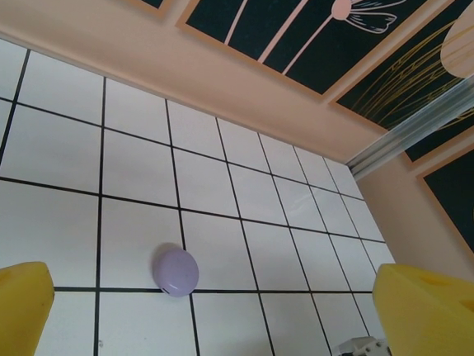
> Please tell me the depth of the lilac case as seen from the camera. Answer in a sentence.
The depth is 33.1 cm.
> Tell me the width of the lilac case in the real world. Tell me briefly.
Approximately 4.7 cm.
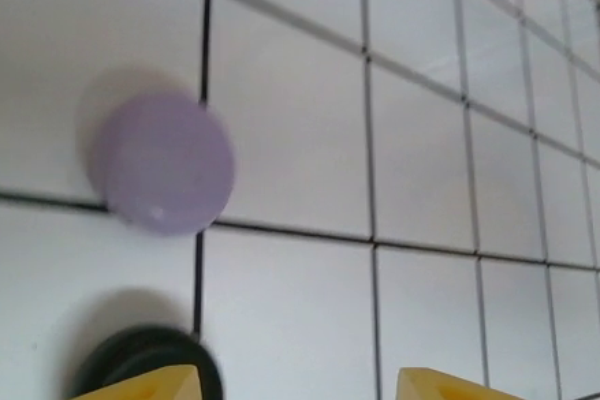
> Please tell me the depth of the lilac case as seen from the camera. Answer in a sentence.
The depth is 17.0 cm.
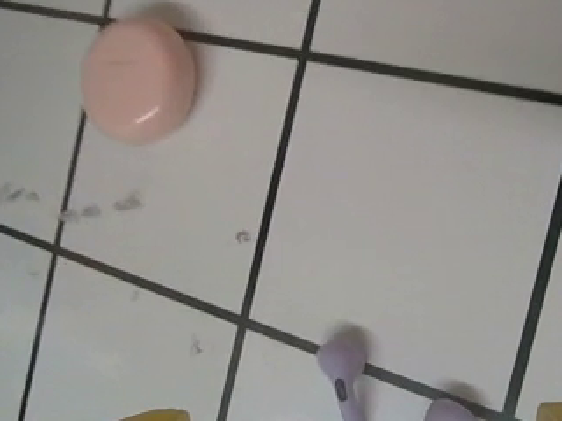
> Please tell me the depth of the flat round pink case as seen from the camera. Answer in a sentence.
The depth is 26.0 cm.
